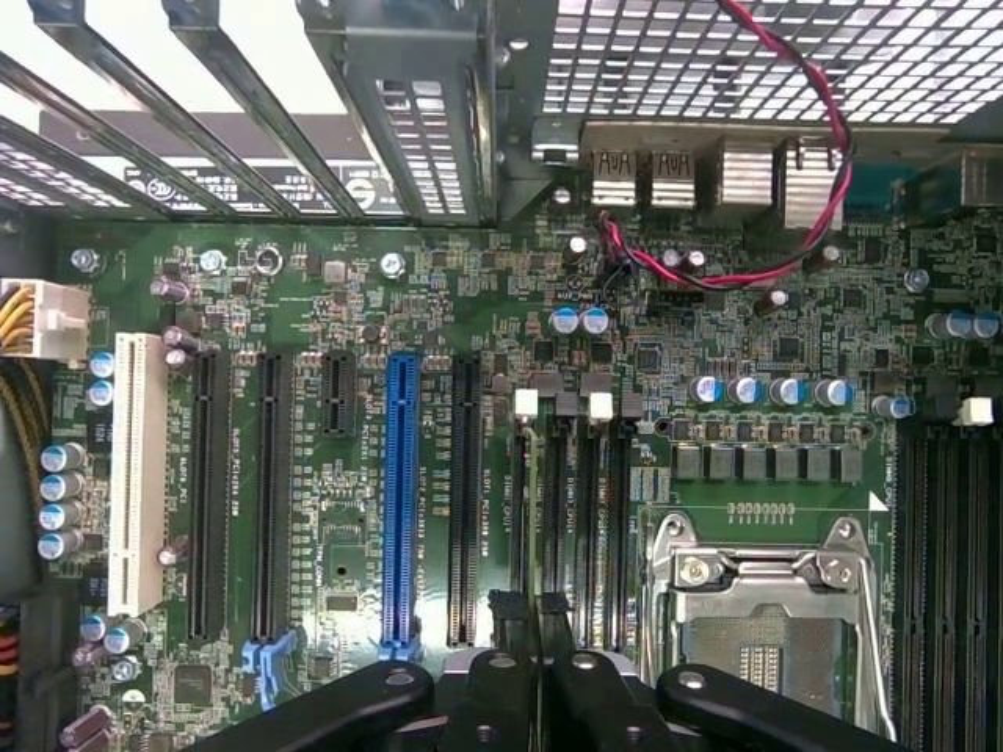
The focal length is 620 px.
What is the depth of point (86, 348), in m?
0.198
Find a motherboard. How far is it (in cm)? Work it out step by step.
Pixel: (342, 431)
Edges: (50, 488), (895, 464)
Size in the image = sqrt((895 - 50)^2 + (488 - 464)^2) = 845 px
Real size: about 27.0 cm
Distance from the camera = focal length * real size / size in the image = 620 * 27.0 / 845 = 19.8 cm
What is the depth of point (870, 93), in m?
0.147
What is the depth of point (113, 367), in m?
0.192
